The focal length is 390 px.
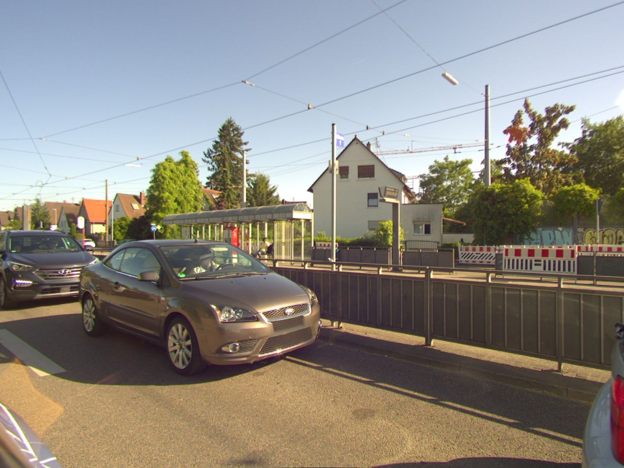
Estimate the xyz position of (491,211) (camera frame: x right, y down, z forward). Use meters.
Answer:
(10.27, -1.26, 21.95)

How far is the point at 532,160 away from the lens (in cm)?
2511

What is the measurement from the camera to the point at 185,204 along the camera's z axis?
50.9m

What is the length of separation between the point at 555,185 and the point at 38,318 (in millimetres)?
27974

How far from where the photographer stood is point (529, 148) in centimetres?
2571

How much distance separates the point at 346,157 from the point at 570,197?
2306cm

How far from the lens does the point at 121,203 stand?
247 feet

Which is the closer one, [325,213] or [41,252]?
[41,252]

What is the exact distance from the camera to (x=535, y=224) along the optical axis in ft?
70.1

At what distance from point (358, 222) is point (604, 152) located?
26151 mm

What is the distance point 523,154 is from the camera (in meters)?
25.9

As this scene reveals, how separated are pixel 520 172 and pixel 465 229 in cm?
1925

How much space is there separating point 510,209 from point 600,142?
29436mm

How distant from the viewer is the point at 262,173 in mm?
69329

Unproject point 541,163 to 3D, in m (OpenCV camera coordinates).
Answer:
(14.92, -4.45, 24.78)

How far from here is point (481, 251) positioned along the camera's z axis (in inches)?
818

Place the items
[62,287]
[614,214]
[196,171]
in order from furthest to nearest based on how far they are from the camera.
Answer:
[196,171] > [614,214] > [62,287]

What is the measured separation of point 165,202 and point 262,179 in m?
22.5

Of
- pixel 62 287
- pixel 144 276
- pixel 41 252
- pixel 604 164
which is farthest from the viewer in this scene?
pixel 604 164

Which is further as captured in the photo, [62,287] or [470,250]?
[470,250]

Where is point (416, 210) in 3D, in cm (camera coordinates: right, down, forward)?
(1019, -219, 3751)

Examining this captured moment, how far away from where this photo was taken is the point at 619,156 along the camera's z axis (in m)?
38.2

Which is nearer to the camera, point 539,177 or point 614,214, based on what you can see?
point 614,214
